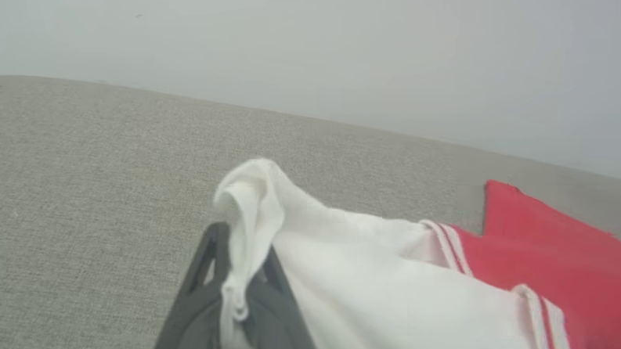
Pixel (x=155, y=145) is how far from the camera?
~32.2 cm
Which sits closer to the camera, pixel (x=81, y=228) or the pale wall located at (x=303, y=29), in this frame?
Pixel (x=81, y=228)
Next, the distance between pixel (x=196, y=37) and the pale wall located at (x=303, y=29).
~15.6 cm
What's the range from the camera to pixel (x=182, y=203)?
~26.5 cm
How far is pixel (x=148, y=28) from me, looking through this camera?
~55.4 cm
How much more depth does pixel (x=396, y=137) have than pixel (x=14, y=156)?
~19.4 cm
